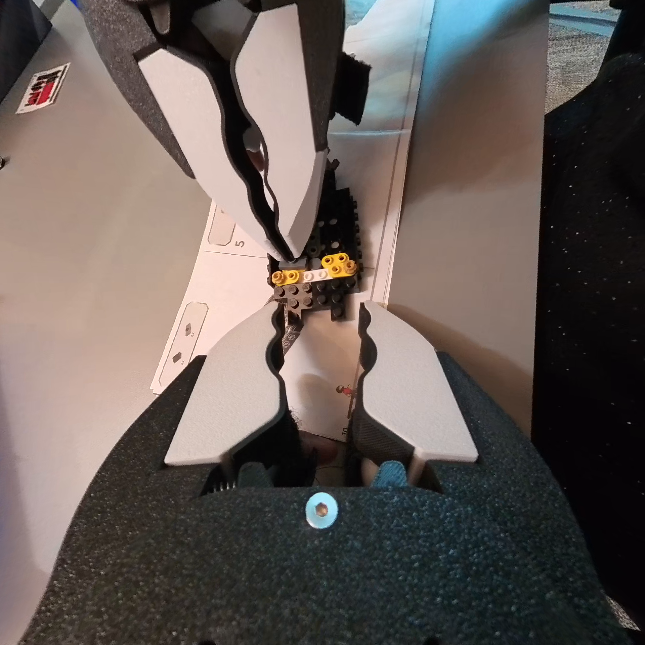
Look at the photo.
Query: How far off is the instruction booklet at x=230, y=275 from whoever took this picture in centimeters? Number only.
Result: 17.4
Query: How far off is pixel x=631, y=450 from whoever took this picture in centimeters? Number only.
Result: 10.4
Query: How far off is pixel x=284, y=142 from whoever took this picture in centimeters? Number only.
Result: 11.0
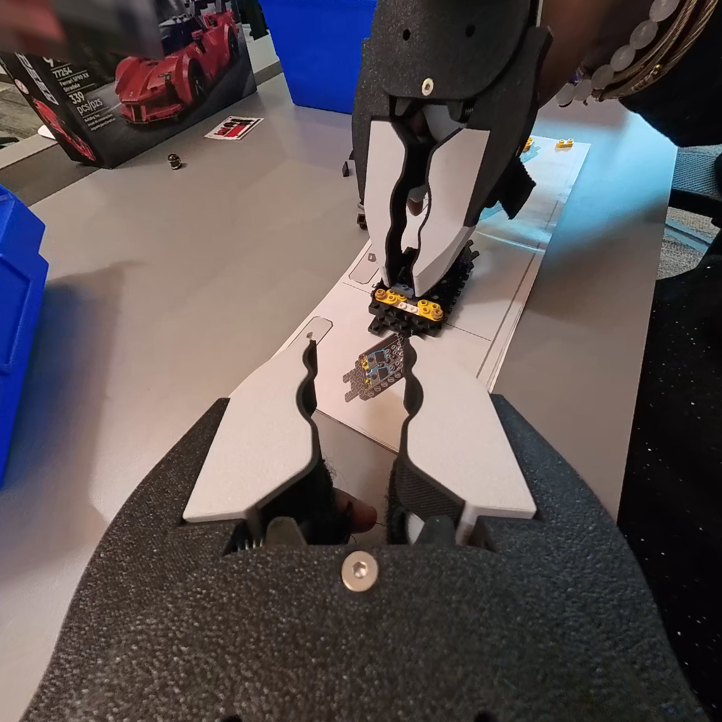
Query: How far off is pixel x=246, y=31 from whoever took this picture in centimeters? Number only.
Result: 237.0
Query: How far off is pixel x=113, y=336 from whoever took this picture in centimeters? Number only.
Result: 21.9
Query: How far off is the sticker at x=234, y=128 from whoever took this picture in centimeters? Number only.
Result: 40.1
